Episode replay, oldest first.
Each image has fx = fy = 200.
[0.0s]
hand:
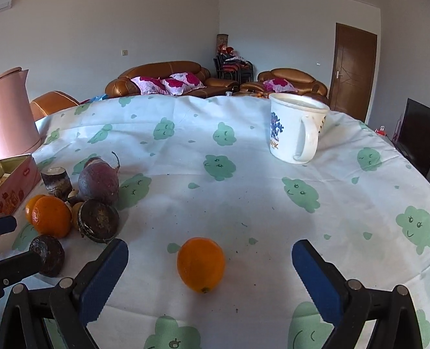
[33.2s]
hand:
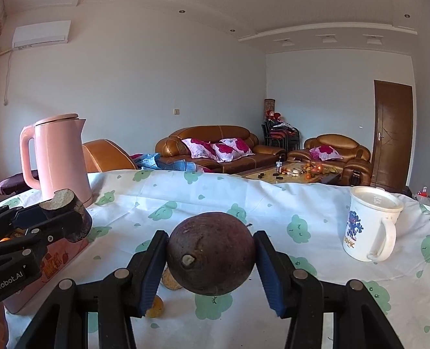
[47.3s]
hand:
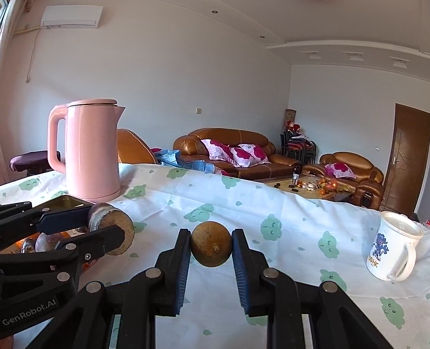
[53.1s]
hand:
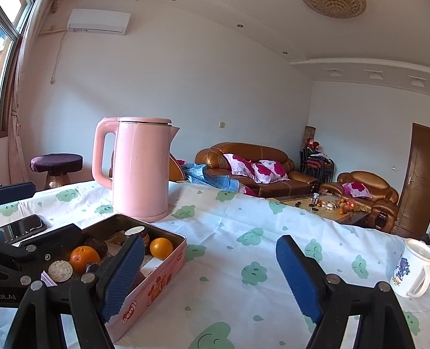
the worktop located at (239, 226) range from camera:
1.4 ft.
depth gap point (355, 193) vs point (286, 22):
1.5 ft.
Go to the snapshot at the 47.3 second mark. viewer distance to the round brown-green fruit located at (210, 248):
0.3 ft.
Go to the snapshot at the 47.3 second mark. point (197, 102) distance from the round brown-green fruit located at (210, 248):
10.0 ft.
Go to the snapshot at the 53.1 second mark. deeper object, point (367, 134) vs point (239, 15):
Point (367, 134).
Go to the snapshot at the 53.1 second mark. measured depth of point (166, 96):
8.1 ft.
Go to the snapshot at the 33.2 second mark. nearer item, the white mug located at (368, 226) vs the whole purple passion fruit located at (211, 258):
The whole purple passion fruit.
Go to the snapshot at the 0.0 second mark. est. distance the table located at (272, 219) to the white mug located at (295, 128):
0.5 ft.
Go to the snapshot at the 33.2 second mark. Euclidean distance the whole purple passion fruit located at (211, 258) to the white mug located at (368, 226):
0.8 ft.
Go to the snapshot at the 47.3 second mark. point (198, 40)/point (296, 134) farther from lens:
Point (296, 134).
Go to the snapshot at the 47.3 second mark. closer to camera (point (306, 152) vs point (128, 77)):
Point (128, 77).
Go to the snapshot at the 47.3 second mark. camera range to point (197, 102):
9.6 ft.
